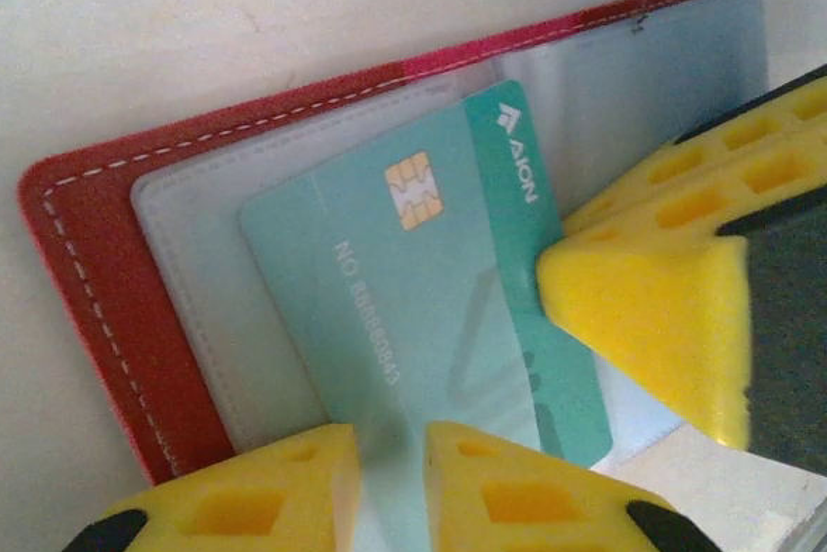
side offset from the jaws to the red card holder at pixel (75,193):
left 4.2cm
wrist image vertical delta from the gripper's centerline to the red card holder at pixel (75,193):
up 4.6cm
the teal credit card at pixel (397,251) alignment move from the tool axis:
right 0.2cm; up 3.1cm
